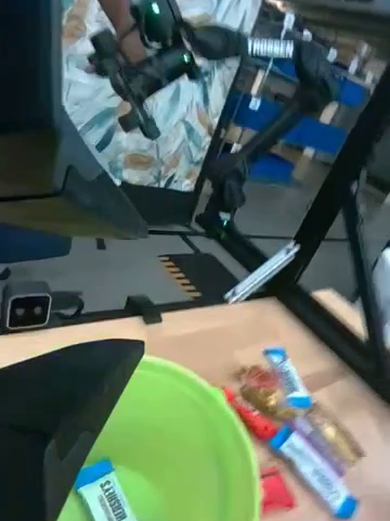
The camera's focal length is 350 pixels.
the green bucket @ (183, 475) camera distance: 0.26 metres
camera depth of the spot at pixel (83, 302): 0.44 metres
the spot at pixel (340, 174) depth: 0.54 metres
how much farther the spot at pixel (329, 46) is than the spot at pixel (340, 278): 0.59 metres
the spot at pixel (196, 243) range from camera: 2.75 metres
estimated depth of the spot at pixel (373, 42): 4.04 metres
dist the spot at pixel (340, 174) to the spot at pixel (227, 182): 0.25 metres
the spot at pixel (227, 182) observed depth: 0.73 metres
